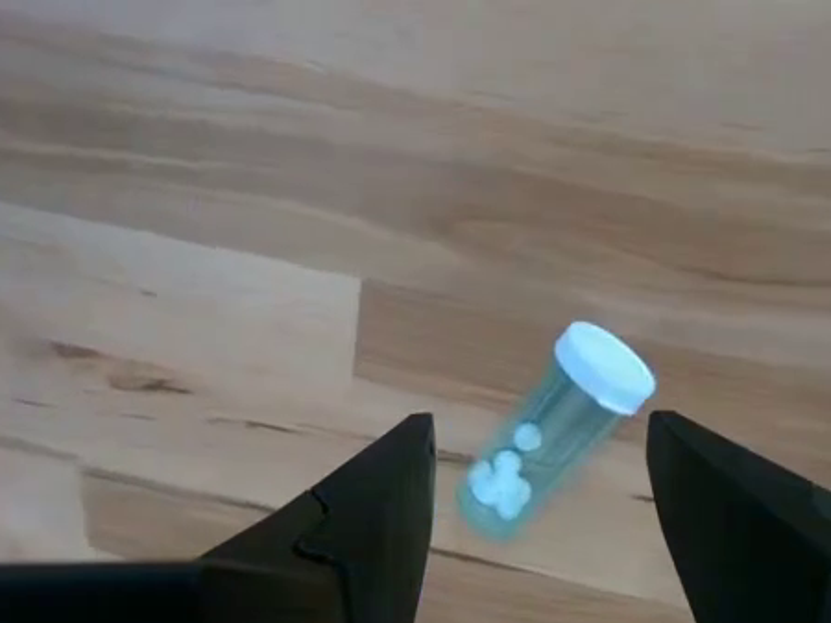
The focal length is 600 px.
Input: Please estimate the fingertips' distance from the white cap near (599, 361). Tell me briefly.
Output: The fingertips are 1.8 inches from the white cap near (599, 361).
